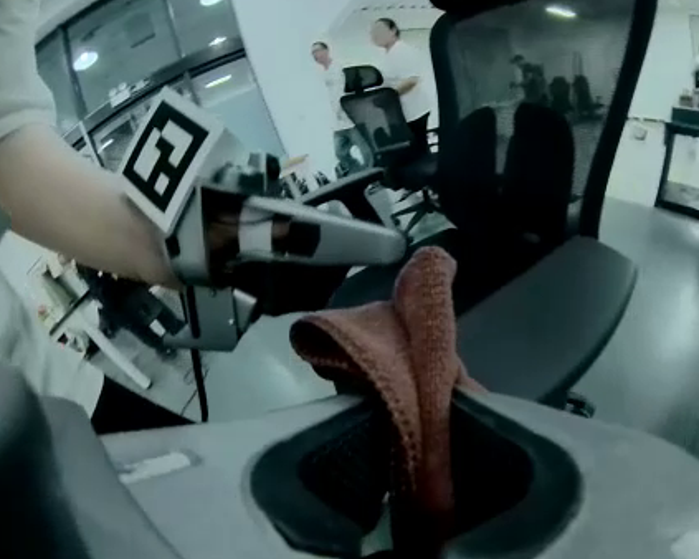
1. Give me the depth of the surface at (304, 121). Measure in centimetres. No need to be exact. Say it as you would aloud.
Three hundred forty-three centimetres.
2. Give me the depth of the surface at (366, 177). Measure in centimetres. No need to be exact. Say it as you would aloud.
Fifty-seven centimetres.
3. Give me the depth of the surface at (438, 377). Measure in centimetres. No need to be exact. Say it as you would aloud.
Eight centimetres.
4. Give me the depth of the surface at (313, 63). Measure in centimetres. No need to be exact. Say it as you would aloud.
Three hundred five centimetres.
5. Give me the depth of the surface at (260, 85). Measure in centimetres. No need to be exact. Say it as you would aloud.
Three hundred three centimetres.
